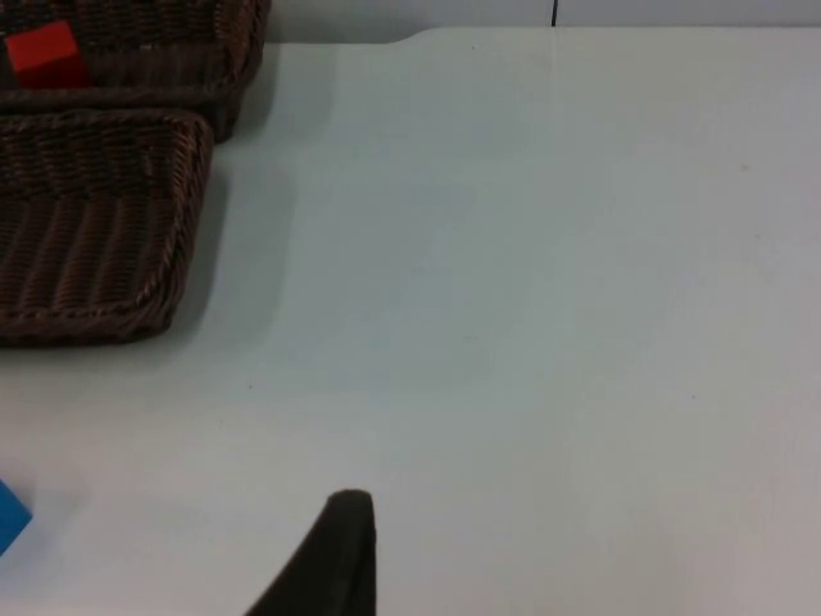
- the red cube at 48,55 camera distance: 0.59 meters.
